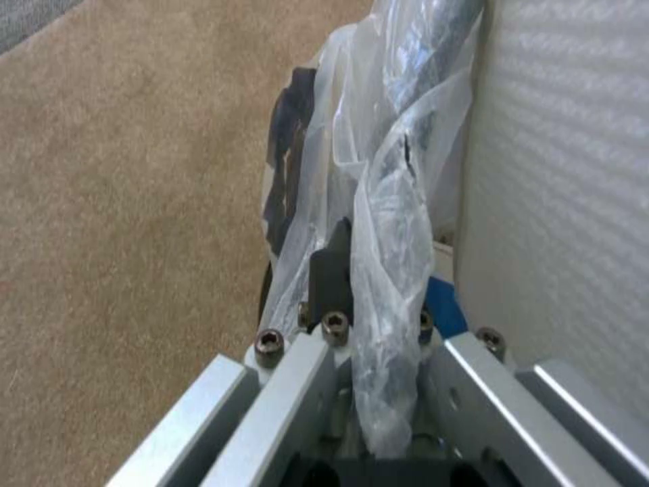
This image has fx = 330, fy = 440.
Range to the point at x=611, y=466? 0.064 m
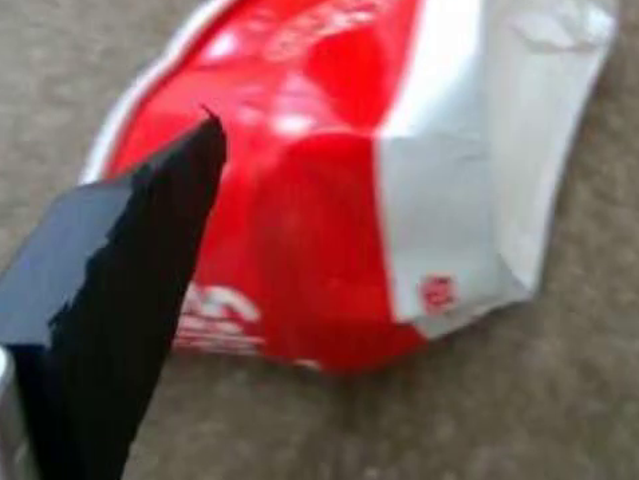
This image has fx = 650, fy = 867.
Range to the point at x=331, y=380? 0.160 m
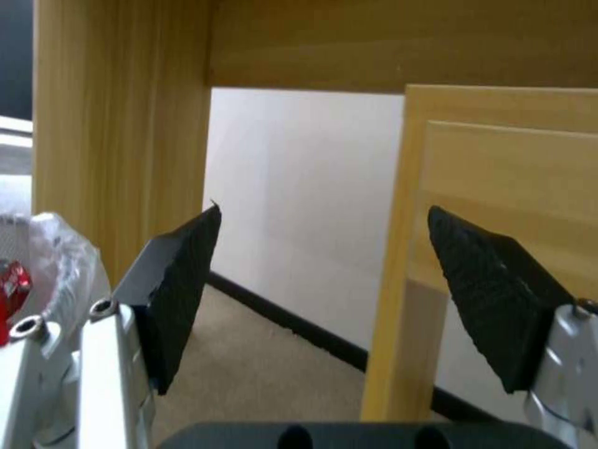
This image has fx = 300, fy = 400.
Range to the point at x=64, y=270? 0.333 m
